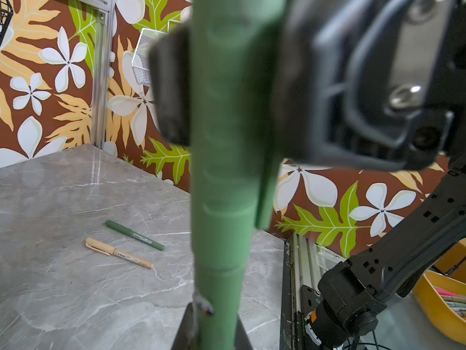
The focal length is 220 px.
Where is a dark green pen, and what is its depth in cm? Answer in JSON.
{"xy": [116, 226], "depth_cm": 48.5}
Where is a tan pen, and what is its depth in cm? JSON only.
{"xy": [94, 244], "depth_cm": 42.8}
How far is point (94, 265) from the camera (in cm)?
40.5
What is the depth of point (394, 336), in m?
0.485
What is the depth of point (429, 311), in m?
0.557
